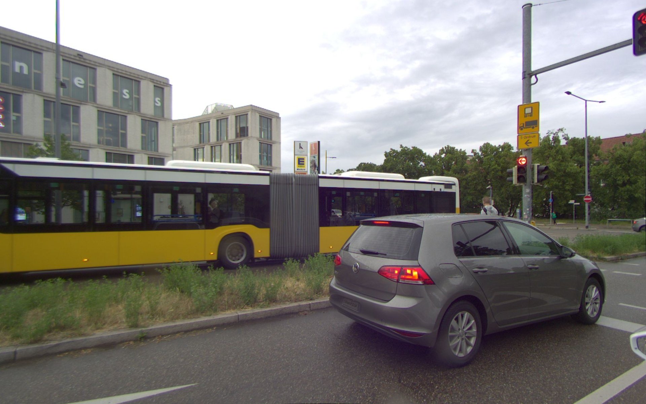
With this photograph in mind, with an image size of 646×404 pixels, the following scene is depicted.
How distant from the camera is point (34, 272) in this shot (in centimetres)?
883

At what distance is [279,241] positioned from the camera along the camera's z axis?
406 inches

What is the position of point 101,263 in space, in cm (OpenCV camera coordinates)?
(-557, 140, 825)

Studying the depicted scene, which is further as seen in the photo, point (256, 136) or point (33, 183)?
point (256, 136)

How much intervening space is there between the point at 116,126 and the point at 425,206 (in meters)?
34.5

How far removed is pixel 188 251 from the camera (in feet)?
30.0

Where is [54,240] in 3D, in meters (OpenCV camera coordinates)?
(-6.47, 0.82, 7.89)

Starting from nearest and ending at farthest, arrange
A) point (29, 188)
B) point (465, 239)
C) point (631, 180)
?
point (465, 239) < point (29, 188) < point (631, 180)

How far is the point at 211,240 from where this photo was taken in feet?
30.9

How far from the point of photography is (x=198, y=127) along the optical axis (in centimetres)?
5540

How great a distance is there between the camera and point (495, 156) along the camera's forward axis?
5558 cm

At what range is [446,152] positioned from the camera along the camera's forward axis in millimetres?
71109

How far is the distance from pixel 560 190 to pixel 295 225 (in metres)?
50.8

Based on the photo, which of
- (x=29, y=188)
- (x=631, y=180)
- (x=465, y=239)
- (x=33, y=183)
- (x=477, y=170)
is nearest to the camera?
(x=465, y=239)

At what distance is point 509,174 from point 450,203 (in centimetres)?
340

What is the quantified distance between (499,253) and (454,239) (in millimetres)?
876

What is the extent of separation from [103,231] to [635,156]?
5594cm

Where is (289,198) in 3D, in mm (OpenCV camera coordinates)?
(-1160, -187, 10542)

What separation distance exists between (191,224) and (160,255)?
1.09 meters

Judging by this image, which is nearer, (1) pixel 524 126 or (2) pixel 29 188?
(2) pixel 29 188

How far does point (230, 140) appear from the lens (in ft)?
170

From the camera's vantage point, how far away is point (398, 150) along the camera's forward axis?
6393 cm

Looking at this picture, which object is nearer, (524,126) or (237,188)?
(524,126)
